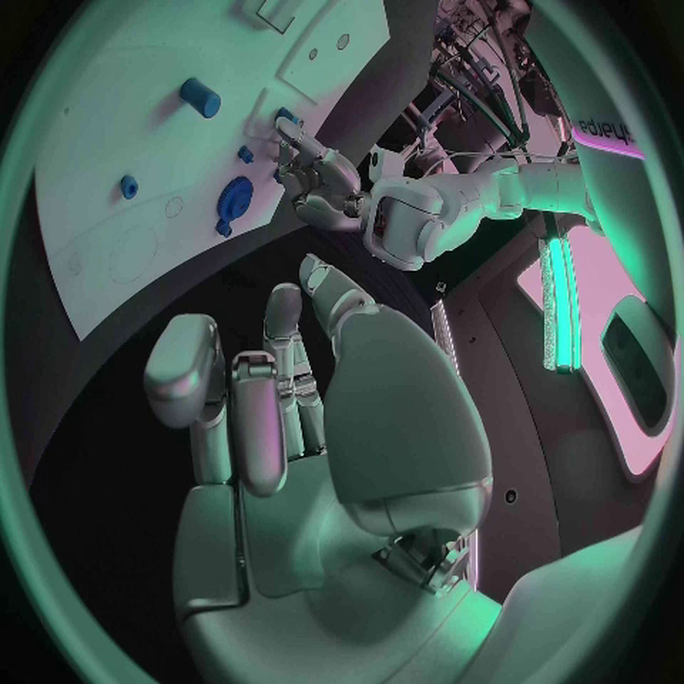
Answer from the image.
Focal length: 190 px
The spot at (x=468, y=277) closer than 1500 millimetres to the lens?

No.

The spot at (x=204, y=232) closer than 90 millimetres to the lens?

No.

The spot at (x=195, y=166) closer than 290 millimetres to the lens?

Yes.

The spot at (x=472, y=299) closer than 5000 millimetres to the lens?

Yes.

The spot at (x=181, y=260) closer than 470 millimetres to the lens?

Yes.

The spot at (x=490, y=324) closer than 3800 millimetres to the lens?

Yes.

